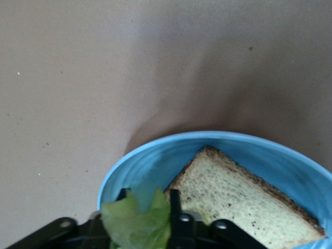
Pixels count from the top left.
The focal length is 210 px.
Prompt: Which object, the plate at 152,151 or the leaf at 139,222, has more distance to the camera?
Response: plate

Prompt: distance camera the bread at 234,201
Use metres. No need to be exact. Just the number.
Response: 0.16

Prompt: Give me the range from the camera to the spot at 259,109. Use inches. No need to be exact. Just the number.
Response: 5

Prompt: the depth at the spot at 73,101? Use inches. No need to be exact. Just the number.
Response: 7

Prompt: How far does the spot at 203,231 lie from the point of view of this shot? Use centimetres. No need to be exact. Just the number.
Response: 11

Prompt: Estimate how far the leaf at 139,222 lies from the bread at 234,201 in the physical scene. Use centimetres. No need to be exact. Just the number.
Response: 8

